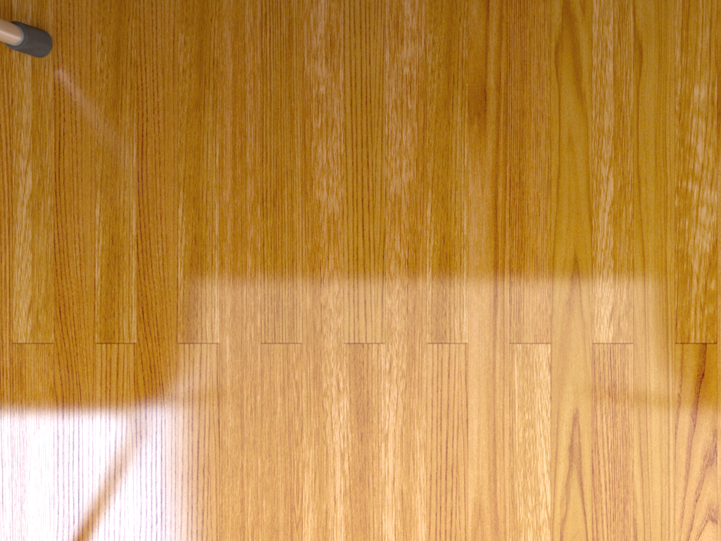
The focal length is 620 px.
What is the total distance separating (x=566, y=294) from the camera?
39 centimetres

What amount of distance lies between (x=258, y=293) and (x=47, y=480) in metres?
0.18

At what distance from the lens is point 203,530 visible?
15.5 inches

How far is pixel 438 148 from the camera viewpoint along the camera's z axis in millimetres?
393

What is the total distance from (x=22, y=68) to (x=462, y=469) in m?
0.37

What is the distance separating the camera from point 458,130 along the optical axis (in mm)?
393

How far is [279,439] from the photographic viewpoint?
393 mm

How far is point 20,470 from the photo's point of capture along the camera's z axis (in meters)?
0.39

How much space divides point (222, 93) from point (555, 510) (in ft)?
1.10

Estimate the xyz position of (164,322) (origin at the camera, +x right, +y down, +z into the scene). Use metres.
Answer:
(-0.12, 0.03, 0.39)

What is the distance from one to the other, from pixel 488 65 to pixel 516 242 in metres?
0.11

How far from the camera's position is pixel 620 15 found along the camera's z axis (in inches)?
15.5

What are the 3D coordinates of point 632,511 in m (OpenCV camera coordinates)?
(0.17, 0.15, 0.39)

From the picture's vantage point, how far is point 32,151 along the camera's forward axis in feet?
1.29

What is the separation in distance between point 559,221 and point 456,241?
7cm

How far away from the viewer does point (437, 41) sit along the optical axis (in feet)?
1.29

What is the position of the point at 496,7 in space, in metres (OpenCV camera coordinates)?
(0.09, -0.17, 0.39)

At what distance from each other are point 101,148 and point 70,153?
0.02 meters
